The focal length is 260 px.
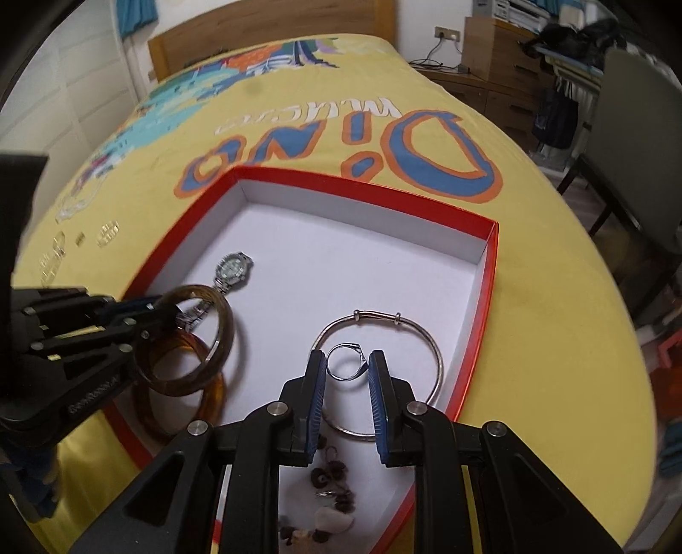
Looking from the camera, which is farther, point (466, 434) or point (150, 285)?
point (150, 285)

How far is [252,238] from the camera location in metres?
0.184

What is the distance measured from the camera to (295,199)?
0.187 m

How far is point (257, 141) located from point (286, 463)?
1.047 ft

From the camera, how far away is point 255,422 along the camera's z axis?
0.224 feet

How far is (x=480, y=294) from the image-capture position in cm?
12.3

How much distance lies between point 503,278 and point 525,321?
32 mm

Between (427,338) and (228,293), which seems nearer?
(427,338)

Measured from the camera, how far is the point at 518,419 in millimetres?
106

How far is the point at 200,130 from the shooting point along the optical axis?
337 mm

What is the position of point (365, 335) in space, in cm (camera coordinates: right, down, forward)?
(1.0, 2.4, 14.1)

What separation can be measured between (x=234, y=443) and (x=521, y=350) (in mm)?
150

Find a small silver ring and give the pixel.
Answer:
(346, 362)

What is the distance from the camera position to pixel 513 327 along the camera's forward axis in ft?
0.441

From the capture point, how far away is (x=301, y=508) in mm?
93

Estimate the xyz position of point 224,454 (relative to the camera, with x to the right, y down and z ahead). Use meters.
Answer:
(-0.037, 0.049, 0.061)

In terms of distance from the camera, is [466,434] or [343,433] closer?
[466,434]

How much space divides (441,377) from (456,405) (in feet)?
0.108
